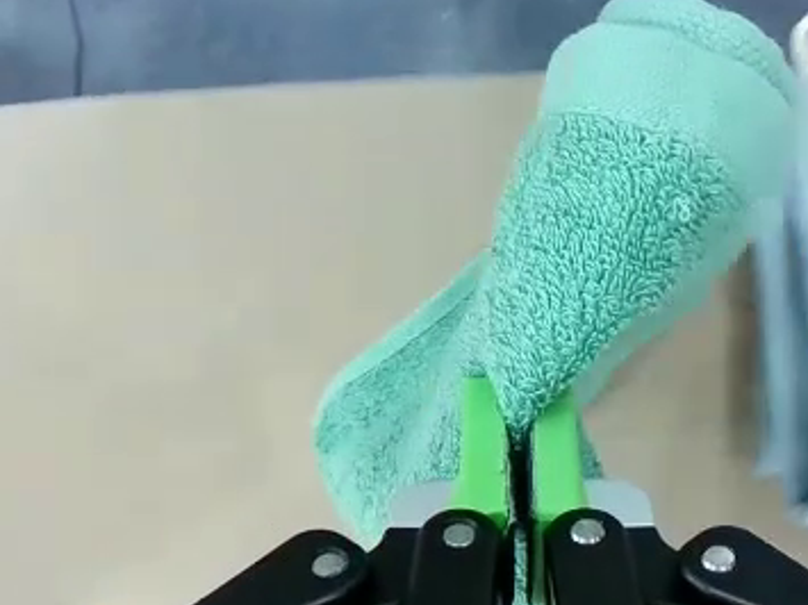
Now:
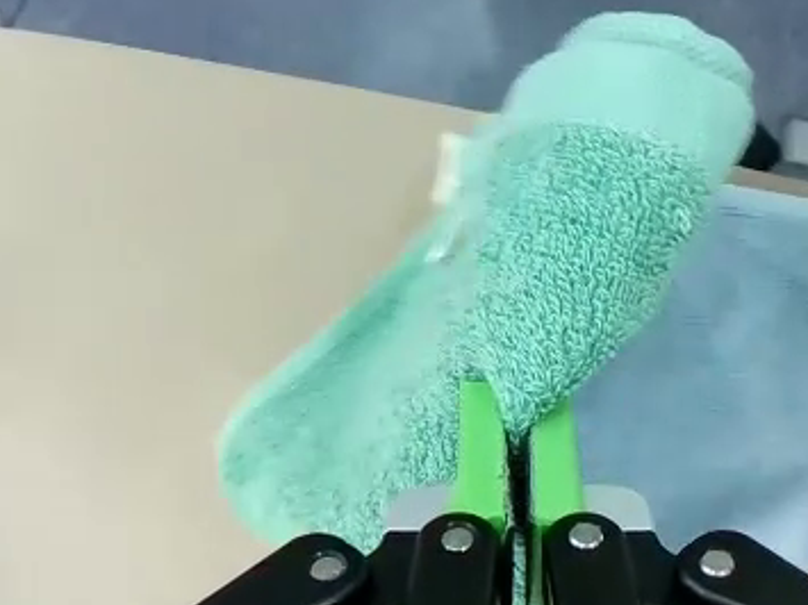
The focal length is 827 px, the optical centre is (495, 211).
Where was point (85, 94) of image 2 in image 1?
[315, 135]
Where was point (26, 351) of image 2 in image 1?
[299, 398]
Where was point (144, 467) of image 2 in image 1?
hidden
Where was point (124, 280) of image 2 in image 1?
[403, 299]
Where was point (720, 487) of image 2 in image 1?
out of view
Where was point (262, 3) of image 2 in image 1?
hidden
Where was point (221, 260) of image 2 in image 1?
hidden
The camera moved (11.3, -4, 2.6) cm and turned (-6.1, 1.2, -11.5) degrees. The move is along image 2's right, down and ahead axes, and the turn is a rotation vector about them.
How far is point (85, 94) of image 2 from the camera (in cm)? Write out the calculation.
In image 1: (315, 135)
Lens distortion: too large to triangulate
Depth ~ 35.8 cm
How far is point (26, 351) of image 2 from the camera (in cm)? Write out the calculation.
In image 1: (299, 398)
Lens distortion: too large to triangulate
Depth ~ 34.4 cm
